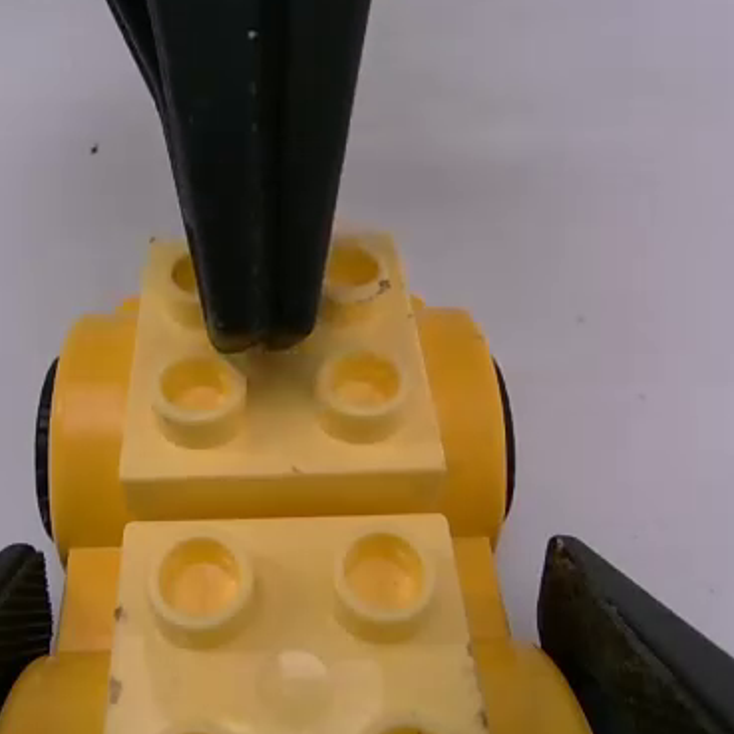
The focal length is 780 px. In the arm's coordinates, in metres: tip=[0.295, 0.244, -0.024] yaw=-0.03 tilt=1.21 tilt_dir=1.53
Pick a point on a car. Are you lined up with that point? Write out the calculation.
Car: pixel (287, 432)
Where the gripper would land if lowered straight down: (290, 585)
Gap right in the picture ~ -0.001 m
Gap up in the picture ~ 0.005 m
Picture right, in the arm's axes = (cos(yaw), sin(yaw)) = (cos(-0.03), sin(-0.03)) = (1.000, -0.030)
Picture up, in the arm's axes = (-sin(yaw), cos(yaw)) = (0.030, 1.000)
Move = gap right * picture right + gap up * picture up = -0.001 * (1.000, -0.030) + 0.005 * (0.030, 1.000) = (-0.001, 0.005) m
New position = tip + move = (0.295, 0.244) + (-0.001, 0.005) = (0.294, 0.249) m
Length of the move = sqrt((-0.001)**2 + 0.005**2) = 0.005 m
Lined up (within 0.02 m)? 0.005 < 0.02, so yes
